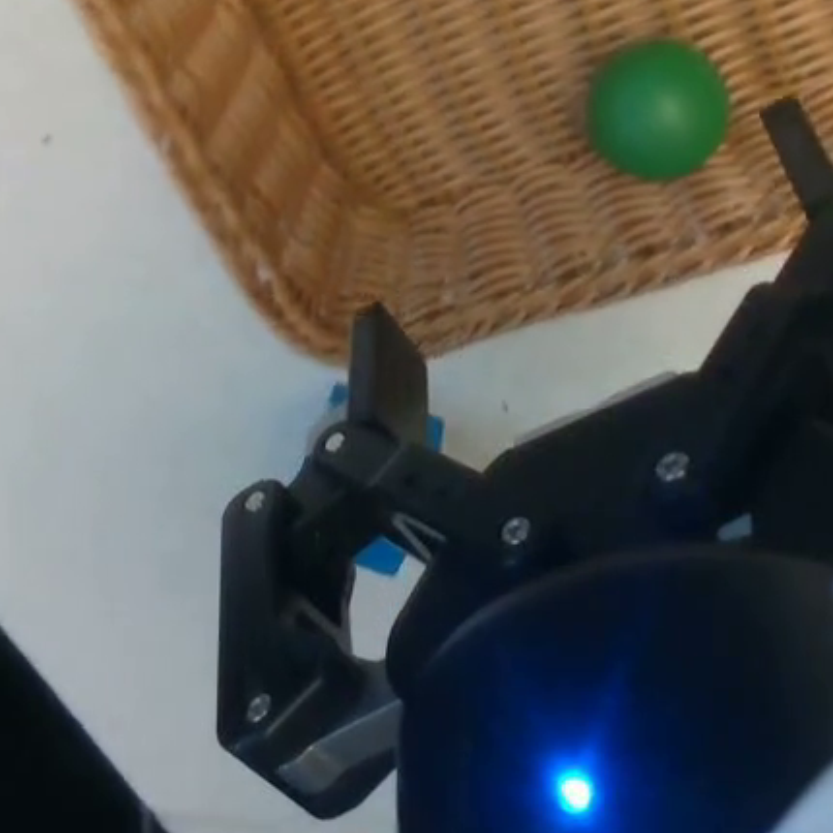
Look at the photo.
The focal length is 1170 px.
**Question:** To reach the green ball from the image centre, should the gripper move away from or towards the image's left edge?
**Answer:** away from

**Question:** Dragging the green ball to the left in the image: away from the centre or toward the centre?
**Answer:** toward the centre

